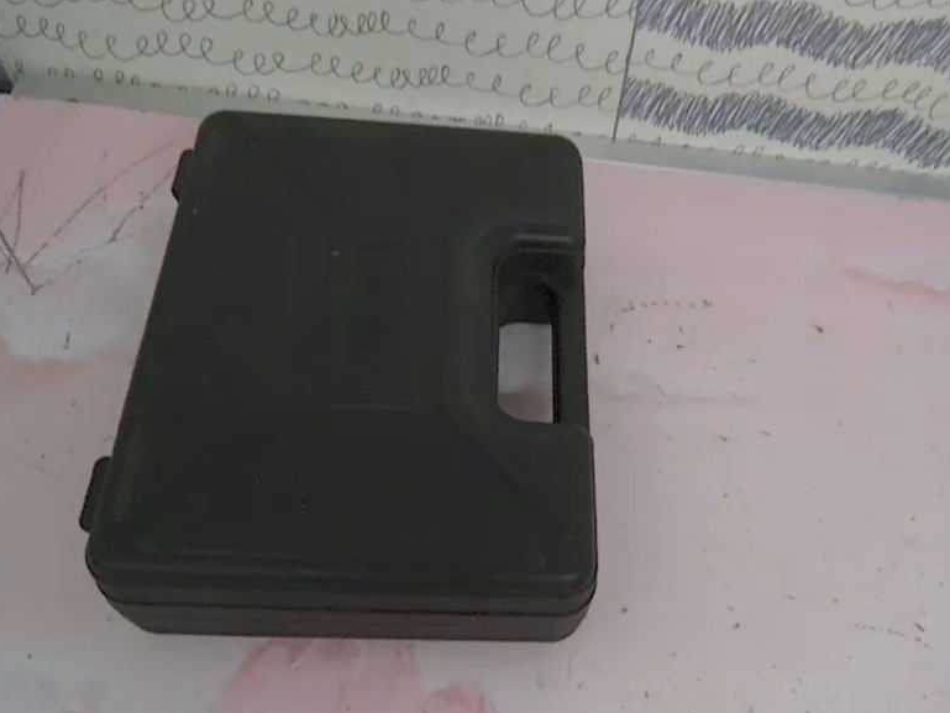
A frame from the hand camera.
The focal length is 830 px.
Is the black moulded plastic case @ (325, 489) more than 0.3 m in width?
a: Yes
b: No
b
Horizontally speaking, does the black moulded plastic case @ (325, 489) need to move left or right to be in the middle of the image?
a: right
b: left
a
